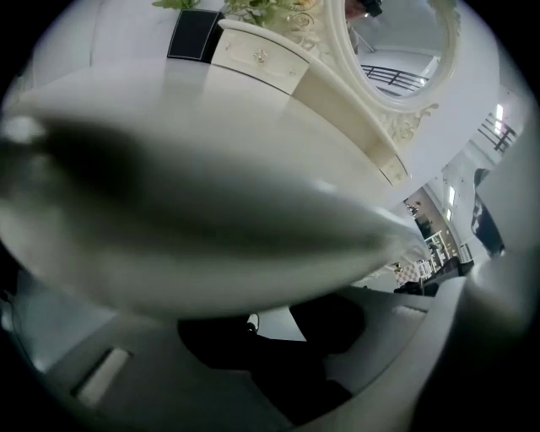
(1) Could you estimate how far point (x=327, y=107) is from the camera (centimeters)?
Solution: 29.2
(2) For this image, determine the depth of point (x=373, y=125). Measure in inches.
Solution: 10.0
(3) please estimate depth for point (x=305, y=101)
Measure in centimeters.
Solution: 28.4
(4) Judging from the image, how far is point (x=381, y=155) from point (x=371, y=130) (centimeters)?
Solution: 11.7
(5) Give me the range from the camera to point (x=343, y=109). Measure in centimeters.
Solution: 27.3
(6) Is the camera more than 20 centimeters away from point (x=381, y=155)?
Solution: yep
